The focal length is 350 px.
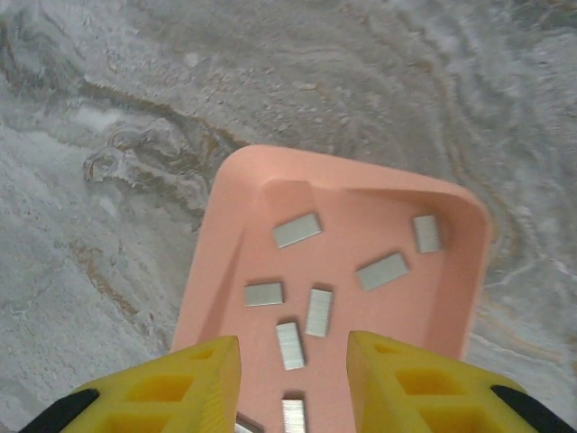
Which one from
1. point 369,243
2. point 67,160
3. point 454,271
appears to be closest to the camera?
point 454,271

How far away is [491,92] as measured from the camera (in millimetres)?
195

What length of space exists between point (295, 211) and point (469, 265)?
97 millimetres

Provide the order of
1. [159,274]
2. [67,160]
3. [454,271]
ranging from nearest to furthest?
[454,271] → [159,274] → [67,160]

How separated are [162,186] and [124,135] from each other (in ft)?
0.16

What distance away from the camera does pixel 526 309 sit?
0.18 metres

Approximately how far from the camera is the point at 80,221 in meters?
0.25

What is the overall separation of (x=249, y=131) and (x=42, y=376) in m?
0.22

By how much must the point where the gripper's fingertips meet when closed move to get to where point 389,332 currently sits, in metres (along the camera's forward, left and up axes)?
(0.101, -0.054, -0.029)

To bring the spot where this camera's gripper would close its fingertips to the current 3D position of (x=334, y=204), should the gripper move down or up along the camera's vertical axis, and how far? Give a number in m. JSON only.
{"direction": "up", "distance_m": 0.043}

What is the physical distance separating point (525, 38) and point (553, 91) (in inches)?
1.34

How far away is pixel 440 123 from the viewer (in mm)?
200

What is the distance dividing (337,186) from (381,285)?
62mm

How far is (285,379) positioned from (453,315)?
3.99 inches

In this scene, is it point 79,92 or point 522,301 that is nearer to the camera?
point 522,301

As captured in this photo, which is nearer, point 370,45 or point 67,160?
point 370,45

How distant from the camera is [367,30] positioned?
0.701 ft

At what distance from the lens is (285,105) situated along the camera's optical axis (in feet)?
0.73

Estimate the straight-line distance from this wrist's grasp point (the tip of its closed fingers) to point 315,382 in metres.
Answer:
0.12

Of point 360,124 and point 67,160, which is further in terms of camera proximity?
point 67,160

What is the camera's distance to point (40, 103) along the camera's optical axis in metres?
0.26

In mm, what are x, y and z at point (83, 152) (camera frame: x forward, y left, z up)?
(251, 148, 46)

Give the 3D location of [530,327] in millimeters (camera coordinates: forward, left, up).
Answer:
(182, -126, -57)

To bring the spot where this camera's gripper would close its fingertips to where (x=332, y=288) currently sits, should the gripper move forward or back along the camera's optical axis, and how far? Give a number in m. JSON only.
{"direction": "forward", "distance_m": 0.110}

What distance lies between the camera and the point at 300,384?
202 mm

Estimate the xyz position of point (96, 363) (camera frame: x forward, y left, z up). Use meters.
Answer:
(0.235, 0.130, -0.098)

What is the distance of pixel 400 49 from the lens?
0.21 meters
